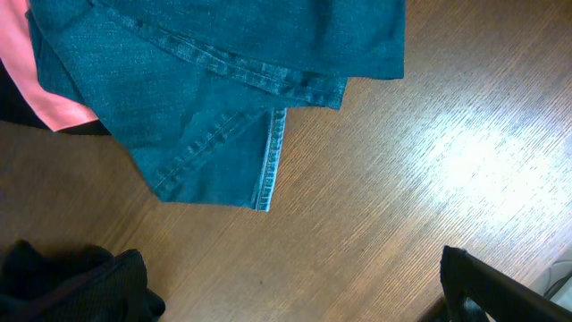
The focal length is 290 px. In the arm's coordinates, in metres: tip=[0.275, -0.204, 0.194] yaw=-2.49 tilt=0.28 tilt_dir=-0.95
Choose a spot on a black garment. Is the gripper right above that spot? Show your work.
Black garment: pixel (16, 112)
Where the gripper would land: (282, 165)
Gap right in the image ~ -0.219 m
Gap up in the image ~ 0.051 m
Image right, in the arm's axes = (cos(yaw), sin(yaw)) = (cos(-2.49), sin(-2.49)) = (-0.795, -0.606)
Image up, in the arm's axes = (-sin(yaw), cos(yaw)) = (0.606, -0.795)
Move = gap right * image right + gap up * image up = -0.219 * (-0.795, -0.606) + 0.051 * (0.606, -0.795) = (0.205, 0.092) m
New position = tip + move = (0.275, -0.204) + (0.205, 0.092) = (0.480, -0.112) m
Distance to move = sqrt(0.205**2 + 0.092**2) = 0.225 m
Lined up (within 0.02 m)? 0.225 >= 0.02, so no
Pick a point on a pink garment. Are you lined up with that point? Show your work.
Pink garment: pixel (60, 112)
Where the gripper would land: (282, 165)
Gap right in the image ~ -0.182 m
Gap up in the image ~ 0.051 m
Image right, in the arm's axes = (cos(yaw), sin(yaw)) = (cos(-2.49), sin(-2.49)) = (-0.795, -0.606)
Image up, in the arm's axes = (-sin(yaw), cos(yaw)) = (0.606, -0.795)
Move = gap right * image right + gap up * image up = -0.182 * (-0.795, -0.606) + 0.051 * (0.606, -0.795) = (0.176, 0.070) m
New position = tip + move = (0.275, -0.204) + (0.176, 0.070) = (0.451, -0.134) m
Distance to move = sqrt(0.176**2 + 0.070**2) = 0.189 m
Lined up (within 0.02 m)? 0.189 >= 0.02, so no
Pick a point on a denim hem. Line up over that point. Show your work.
Denim hem: pixel (269, 173)
Where the gripper would land: (282, 165)
Gap right in the image ~ -0.012 m
Gap up in the image ~ -0.008 m
Image right, in the arm's axes = (cos(yaw), sin(yaw)) = (cos(-2.49), sin(-2.49)) = (-0.795, -0.606)
Image up, in the arm's axes = (-sin(yaw), cos(yaw)) = (0.606, -0.795)
Move = gap right * image right + gap up * image up = -0.012 * (-0.795, -0.606) + (-0.008) * (0.606, -0.795) = (0.005, 0.014) m
New position = tip + move = (0.275, -0.204) + (0.005, 0.014) = (0.280, -0.190) m
Distance to move = sqrt(0.005**2 + 0.014**2) = 0.015 m
Lined up to begin with (within 0.02 m)? 0.015 < 0.02, so yes
